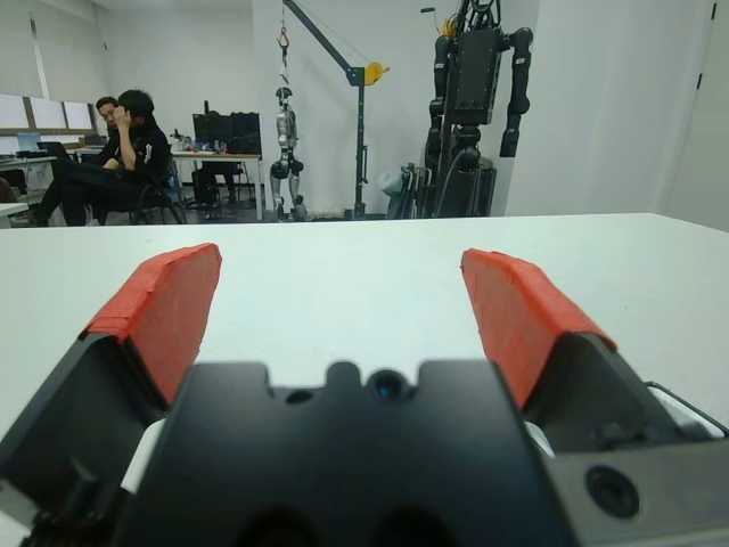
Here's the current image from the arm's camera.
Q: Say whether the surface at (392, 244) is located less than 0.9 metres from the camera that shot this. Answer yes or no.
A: Yes
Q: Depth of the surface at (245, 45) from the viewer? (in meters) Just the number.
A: 3.59
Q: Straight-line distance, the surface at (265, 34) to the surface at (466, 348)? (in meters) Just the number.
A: 3.55
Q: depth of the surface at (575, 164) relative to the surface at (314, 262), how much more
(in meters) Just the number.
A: 2.05
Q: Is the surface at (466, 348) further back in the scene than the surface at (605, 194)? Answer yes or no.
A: No
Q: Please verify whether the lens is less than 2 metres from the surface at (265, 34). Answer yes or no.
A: No
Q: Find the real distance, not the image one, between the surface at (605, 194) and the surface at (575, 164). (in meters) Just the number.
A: 0.36
